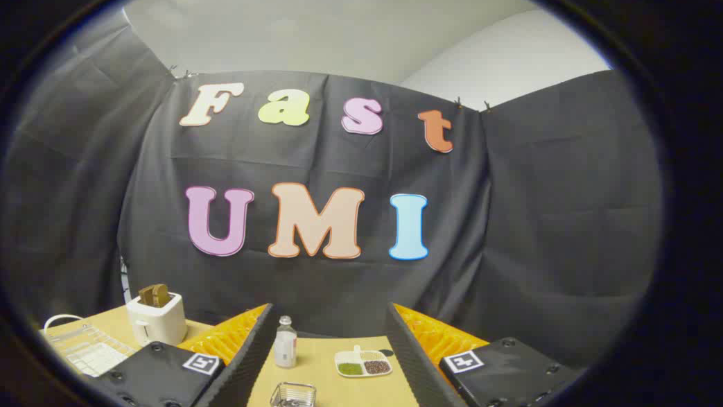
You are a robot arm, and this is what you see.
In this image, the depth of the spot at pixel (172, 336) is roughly 34.7 cm.
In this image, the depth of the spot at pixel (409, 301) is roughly 84.0 cm.
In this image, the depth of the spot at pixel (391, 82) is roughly 243.7 cm.
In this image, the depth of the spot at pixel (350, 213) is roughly 90.4 cm.
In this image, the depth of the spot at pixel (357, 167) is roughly 97.2 cm.
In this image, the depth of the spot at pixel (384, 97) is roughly 113.1 cm.
